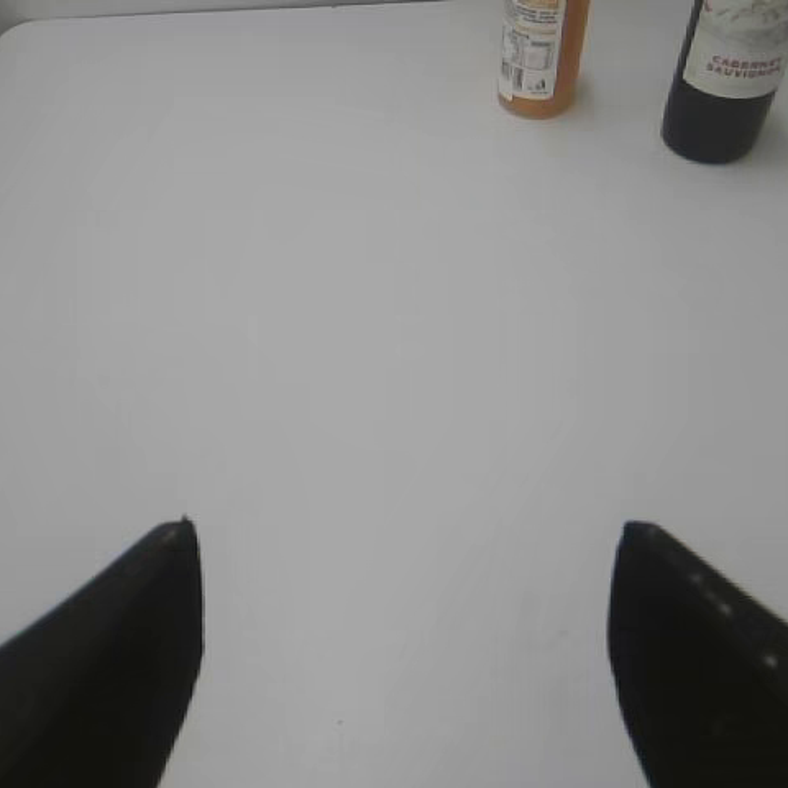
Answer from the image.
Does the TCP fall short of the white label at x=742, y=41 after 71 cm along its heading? no
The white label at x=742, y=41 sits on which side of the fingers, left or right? right
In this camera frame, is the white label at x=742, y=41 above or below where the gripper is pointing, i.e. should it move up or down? up
